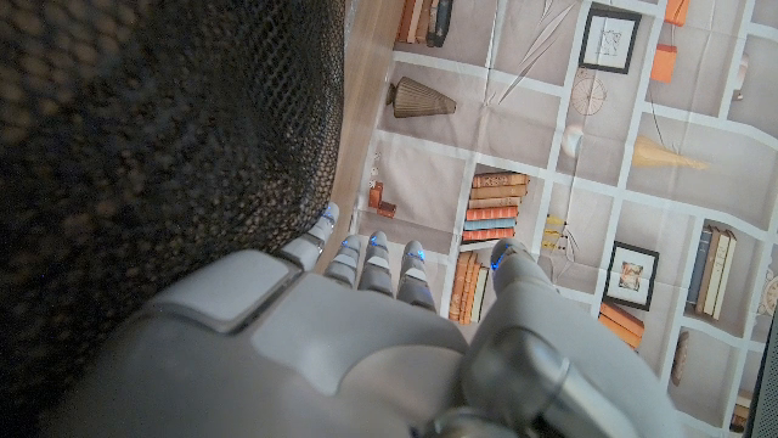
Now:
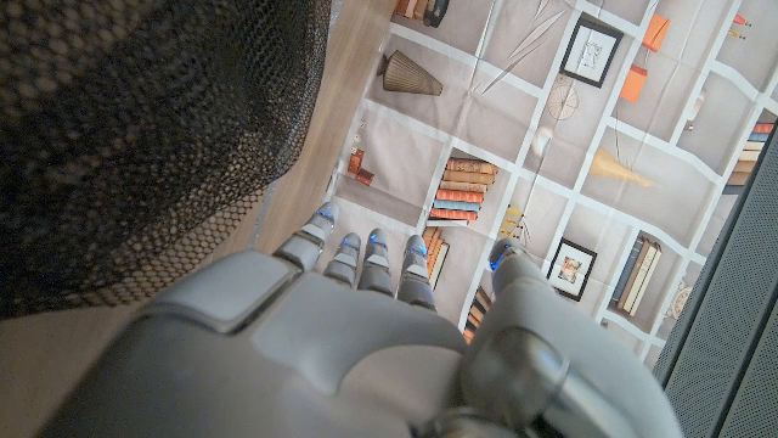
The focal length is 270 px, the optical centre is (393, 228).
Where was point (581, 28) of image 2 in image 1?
[594, 18]
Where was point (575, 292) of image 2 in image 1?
[642, 300]
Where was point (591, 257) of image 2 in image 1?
[653, 258]
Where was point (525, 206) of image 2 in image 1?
[566, 213]
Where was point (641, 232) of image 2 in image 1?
[706, 221]
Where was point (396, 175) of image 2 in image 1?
[420, 202]
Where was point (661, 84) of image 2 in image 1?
[696, 58]
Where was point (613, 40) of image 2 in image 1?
[631, 23]
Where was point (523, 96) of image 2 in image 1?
[543, 98]
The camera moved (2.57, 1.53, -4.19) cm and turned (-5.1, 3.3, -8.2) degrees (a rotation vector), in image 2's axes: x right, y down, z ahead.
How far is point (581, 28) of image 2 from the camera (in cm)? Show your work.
Same point in image 1: (594, 18)
Lens distortion: small, but non-square pixels can throw off triangulation
Estimated depth ≈ 54.8 cm
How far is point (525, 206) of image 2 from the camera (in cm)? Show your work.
Same point in image 1: (566, 213)
Lens distortion: small
With the camera's turn undone = (566, 213) rotated by (5.1, -3.3, 8.2) degrees = (548, 213)
Disparity in x = 548 - 525 = 23 px
Pixels from centre = 548 - 393 = 155 px
Depth = (focal length · move right - pixels from centre · move ahead) / disparity = (270 · 2.57 - 155 · (-4.19)) / 23 = (693.9 - (-649.45)) / 23 = 1343.35 / 23 = 58.4 cm
